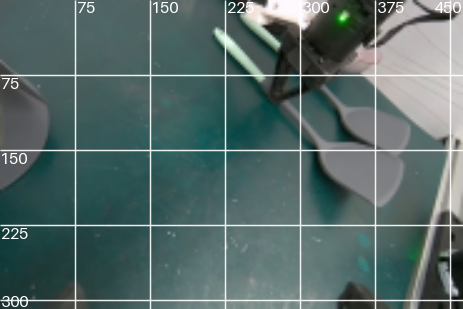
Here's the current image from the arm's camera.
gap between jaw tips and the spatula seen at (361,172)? 29.5 centimeters
